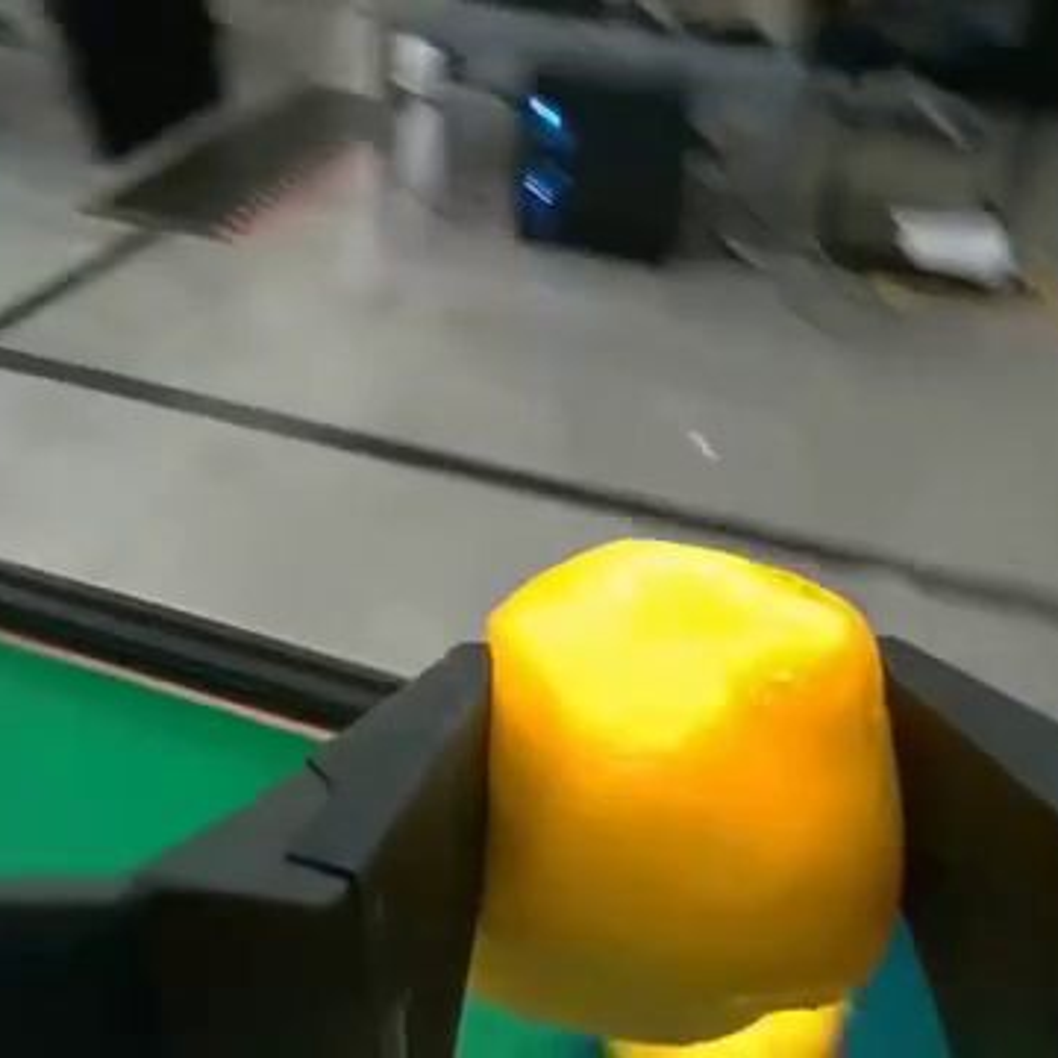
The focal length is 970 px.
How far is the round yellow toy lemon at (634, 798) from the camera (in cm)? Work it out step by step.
True size ≈ 3.8 cm
Edge pixels: (489, 790), (899, 814)
Size in the image = √((899 − 489)² + (814 − 790)²) = 411 px
Distance = focal length × true size ÷ size in the image = 970 × 3.8 ÷ 411 = 9.0 cm
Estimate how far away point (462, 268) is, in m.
2.529
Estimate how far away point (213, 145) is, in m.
3.108
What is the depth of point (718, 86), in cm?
232.6
